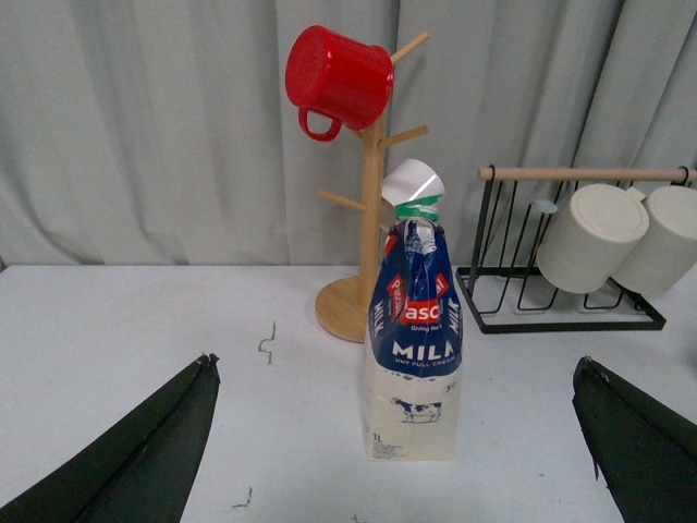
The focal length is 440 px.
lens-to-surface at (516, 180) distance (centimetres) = 47.4
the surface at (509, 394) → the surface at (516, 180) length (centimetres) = 22.8
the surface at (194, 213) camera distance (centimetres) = 55.9
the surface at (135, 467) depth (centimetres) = 6.8
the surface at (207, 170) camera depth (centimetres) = 52.2
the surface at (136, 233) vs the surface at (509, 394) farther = surface at (136, 233)
